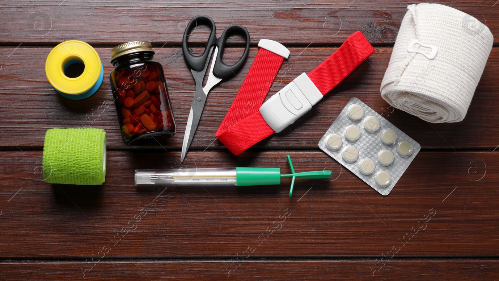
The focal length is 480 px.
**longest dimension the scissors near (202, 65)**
129 mm

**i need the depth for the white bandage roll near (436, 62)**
374 mm

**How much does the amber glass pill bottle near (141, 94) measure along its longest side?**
87 mm

